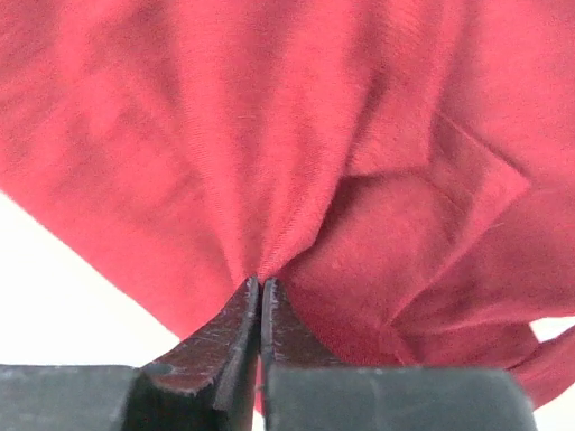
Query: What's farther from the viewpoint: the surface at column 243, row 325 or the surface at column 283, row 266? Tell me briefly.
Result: Probably the surface at column 283, row 266.
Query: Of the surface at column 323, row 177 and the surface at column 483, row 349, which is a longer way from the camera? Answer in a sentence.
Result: I'd go with the surface at column 483, row 349.
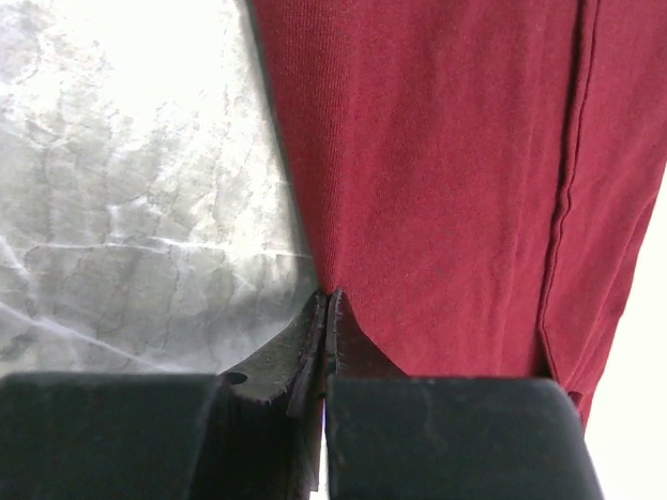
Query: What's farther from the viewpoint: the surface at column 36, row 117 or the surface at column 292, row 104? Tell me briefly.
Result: Probably the surface at column 292, row 104.
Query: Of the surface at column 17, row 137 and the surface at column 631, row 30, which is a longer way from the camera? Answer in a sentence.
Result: I'd go with the surface at column 631, row 30.
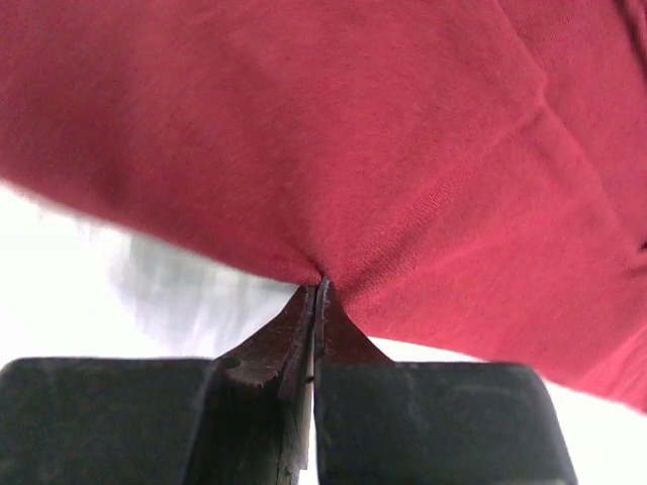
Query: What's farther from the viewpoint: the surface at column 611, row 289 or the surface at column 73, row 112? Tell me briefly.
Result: Probably the surface at column 611, row 289.
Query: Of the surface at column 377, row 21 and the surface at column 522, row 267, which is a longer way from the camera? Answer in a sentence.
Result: I'd go with the surface at column 522, row 267.
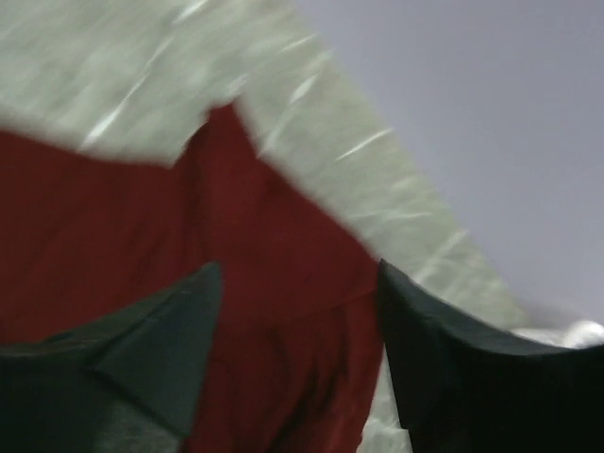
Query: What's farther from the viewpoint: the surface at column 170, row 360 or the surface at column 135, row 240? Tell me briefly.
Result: Probably the surface at column 135, row 240.
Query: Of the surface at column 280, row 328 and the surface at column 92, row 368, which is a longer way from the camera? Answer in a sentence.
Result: I'd go with the surface at column 280, row 328.
